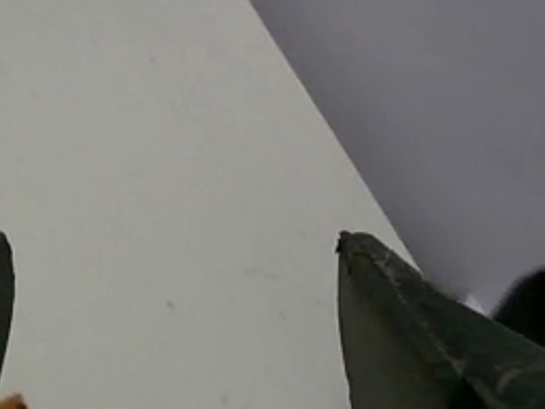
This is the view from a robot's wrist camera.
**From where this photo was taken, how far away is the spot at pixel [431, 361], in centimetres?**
9.0cm

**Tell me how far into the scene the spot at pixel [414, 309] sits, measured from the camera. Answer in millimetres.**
106mm

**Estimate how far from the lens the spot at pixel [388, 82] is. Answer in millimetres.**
784mm

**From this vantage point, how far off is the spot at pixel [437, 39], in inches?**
29.7in

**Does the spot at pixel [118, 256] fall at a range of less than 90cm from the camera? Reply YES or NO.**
YES

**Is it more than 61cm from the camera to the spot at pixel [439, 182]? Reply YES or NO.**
YES

